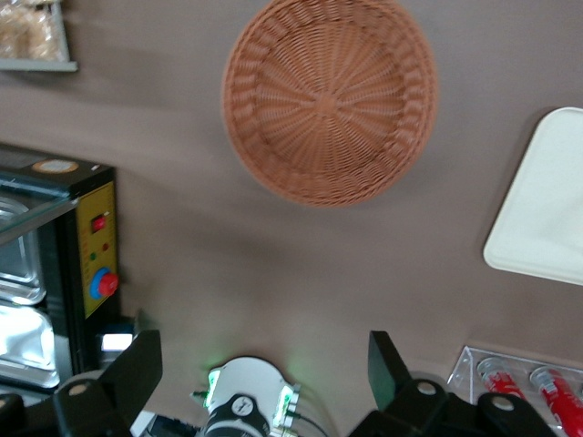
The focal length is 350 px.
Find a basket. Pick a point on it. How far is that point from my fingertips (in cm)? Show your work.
Where the fingertips would meet: pixel (267, 336), depth ≈ 16.3 cm
Basket: pixel (331, 84), depth ≈ 51.5 cm
Forward = object depth − fingertip depth = 51.5 − 16.3 = 35.2 cm
Right of the fingertips ≈ 6.6 cm
Down from the fingertips ≈ -25.6 cm
Straight-line distance = √(forward² + right² + down²) = √(35.2² + 6.6² + (-25.6)²) = 44.0 cm
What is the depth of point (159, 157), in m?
0.600
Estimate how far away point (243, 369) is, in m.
0.719
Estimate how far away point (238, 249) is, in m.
0.653
